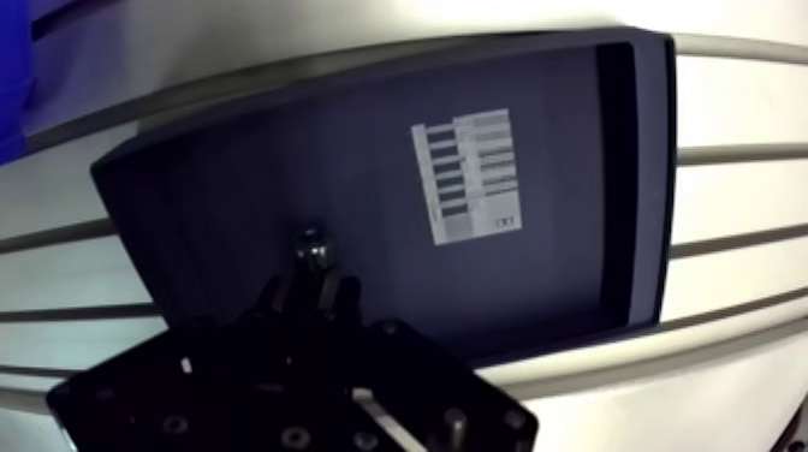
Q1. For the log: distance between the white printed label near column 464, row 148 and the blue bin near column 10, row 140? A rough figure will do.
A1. 0.19 meters

